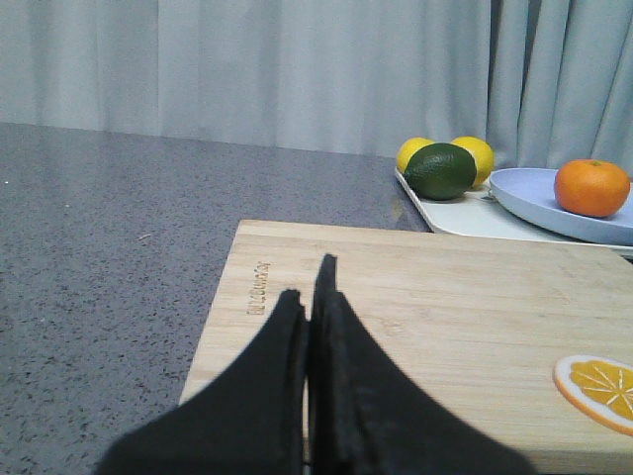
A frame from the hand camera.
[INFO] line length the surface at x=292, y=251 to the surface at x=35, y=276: 17.5 cm.
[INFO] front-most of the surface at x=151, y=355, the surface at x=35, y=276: The surface at x=151, y=355.
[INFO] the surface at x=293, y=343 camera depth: 9.5 cm.
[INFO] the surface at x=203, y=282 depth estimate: 34.2 cm.
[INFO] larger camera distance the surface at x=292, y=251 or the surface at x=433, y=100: The surface at x=433, y=100.
